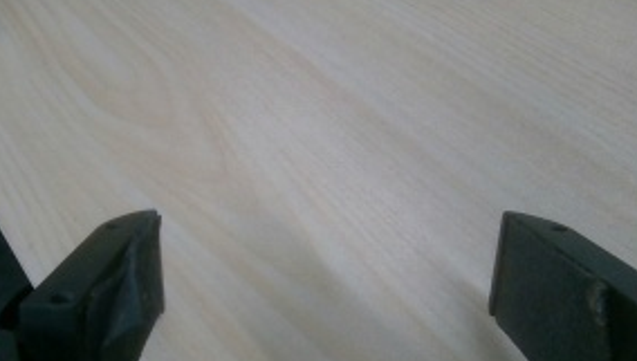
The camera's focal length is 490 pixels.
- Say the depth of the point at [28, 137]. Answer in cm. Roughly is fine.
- Looks like 17 centimeters.
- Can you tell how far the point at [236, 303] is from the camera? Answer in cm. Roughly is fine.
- It's 13 centimeters away.
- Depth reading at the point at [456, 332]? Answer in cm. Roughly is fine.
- Depth: 12 centimeters.
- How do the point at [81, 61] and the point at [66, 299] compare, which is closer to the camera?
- Pretty sure it's the point at [66, 299].
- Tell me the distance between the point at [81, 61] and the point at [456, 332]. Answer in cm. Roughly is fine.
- Approximately 16 centimeters.
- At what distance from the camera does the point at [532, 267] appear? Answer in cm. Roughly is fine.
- That's 9 centimeters.
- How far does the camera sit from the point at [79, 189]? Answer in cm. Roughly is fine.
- Roughly 15 centimeters.
